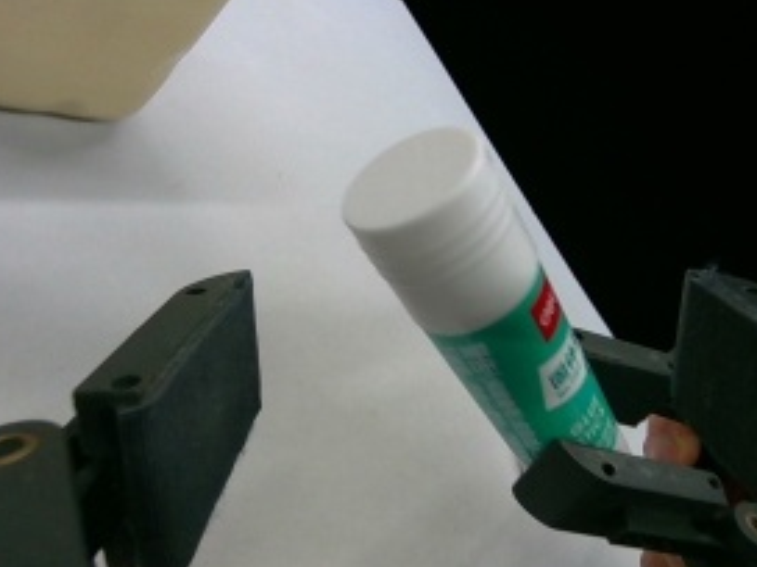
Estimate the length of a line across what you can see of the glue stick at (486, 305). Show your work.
Real size ≈ 2.4 cm
Endpoints: (427, 335), (546, 275)
Apparent size = √((546 − 427)² + (335 − 275)²) = 133 px
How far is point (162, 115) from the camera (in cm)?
24.9
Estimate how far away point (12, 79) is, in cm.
17.6
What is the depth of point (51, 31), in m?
0.17
